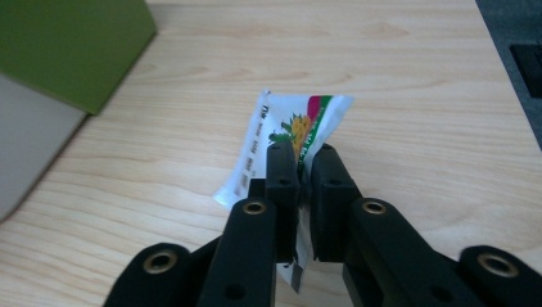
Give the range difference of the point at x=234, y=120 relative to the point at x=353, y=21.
-0.060 m
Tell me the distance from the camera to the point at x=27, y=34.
0.157 m
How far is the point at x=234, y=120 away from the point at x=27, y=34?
0.127 m
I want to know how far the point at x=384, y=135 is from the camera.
0.174 m
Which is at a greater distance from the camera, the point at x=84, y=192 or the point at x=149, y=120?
the point at x=149, y=120
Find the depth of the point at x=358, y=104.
0.193 m
